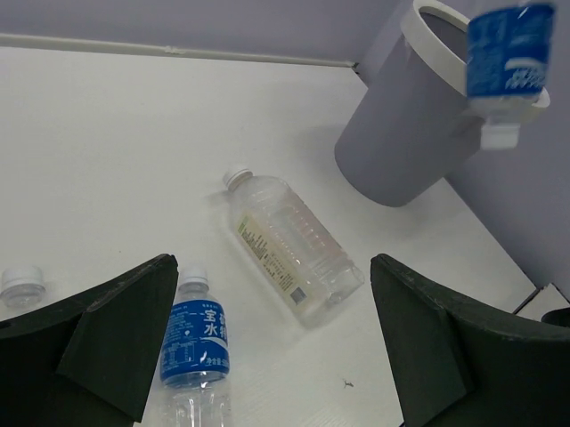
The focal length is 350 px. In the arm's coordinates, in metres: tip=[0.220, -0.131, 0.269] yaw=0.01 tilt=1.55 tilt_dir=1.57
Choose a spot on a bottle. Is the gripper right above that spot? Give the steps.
Bottle: pixel (307, 267)
Spot straight below the gripper: (181, 377)
Offset right in the picture ≈ 0.120 m
Offset up in the picture ≈ 0.130 m
Picture right, in the arm's axes = (cos(yaw), sin(yaw)) = (cos(0.01), sin(0.01)) = (1.000, 0.010)
Picture up, in the arm's axes = (-sin(yaw), cos(yaw)) = (-0.010, 1.000)
Move = offset right * picture right + offset up * picture up = 0.120 * (1.000, 0.010) + 0.130 * (-0.010, 1.000) = (0.119, 0.131) m
Goal = tip + move = (0.220, -0.131) + (0.119, 0.131) = (0.339, 0.000) m
Length of the move = sqrt(0.119^2 + 0.131^2) = 0.177 m
Lined up (within 0.02 m)? 0.177 >= 0.02, so no
